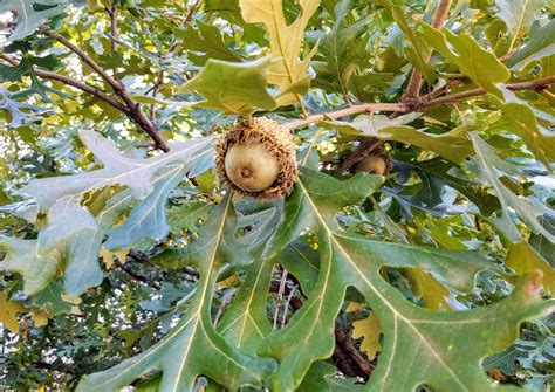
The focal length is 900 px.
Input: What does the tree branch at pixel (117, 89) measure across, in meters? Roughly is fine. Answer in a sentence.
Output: The true width of the tree branch at pixel (117, 89) is 0.01 metres.
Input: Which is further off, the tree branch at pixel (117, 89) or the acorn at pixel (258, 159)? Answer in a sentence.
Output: Of the pair the tree branch at pixel (117, 89) and the acorn at pixel (258, 159), the one farther out is the tree branch.
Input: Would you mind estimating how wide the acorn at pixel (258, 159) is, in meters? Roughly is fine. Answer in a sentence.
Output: To grasp the acorn at pixel (258, 159), the gripper must open about 0.04 metres.
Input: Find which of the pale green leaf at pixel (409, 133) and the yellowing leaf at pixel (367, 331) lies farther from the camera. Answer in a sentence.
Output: In this photo, of the pale green leaf at pixel (409, 133) and the yellowing leaf at pixel (367, 331), the more distant one is the yellowing leaf.
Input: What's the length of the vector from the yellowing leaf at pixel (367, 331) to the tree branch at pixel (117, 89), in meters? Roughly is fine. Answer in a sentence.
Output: Measured in 3D, the distance from the yellowing leaf at pixel (367, 331) to the tree branch at pixel (117, 89) is 0.29 metres.
